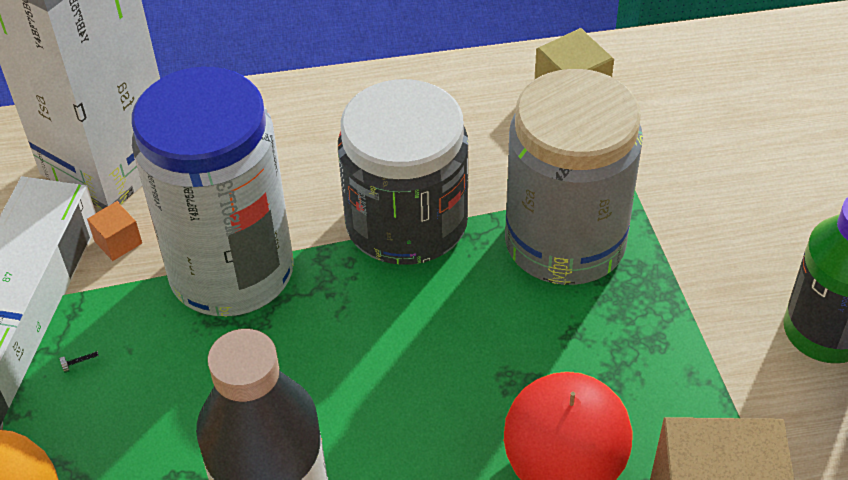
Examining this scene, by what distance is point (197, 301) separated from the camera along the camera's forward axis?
80.1 centimetres

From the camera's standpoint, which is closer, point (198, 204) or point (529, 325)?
point (198, 204)

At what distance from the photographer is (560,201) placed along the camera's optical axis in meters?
0.759

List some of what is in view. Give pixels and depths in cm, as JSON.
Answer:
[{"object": "bottle", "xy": [257, 416], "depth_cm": 58.3}]

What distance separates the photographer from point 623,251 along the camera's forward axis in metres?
0.826

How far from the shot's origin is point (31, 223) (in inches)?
32.30

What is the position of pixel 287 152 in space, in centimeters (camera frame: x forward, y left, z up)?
(90.8, 9.5, 6.1)

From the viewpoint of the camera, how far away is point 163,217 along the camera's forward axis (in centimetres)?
74.8

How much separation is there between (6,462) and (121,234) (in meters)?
0.202

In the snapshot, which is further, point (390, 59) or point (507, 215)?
point (390, 59)

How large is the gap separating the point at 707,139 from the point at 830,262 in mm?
197

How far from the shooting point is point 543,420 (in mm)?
689

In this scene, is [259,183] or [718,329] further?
[718,329]

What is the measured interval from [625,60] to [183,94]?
14.47 inches

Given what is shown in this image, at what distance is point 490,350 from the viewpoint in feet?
2.604

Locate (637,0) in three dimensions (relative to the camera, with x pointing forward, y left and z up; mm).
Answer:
(2090, -342, 384)

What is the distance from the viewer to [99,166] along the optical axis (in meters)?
0.841

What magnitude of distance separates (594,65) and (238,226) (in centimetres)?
29.4
